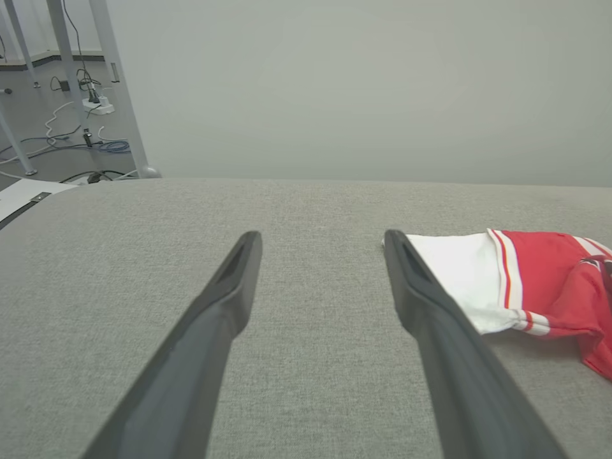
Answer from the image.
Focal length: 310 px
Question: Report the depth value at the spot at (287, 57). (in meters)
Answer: 0.539 m

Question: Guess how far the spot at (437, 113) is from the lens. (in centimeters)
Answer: 59.9 cm

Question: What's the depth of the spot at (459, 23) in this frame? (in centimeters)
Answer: 50.0 cm

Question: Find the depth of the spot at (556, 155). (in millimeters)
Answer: 653 mm

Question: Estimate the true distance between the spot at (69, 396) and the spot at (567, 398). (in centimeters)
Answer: 33.5 cm

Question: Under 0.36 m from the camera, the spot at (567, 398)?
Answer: yes

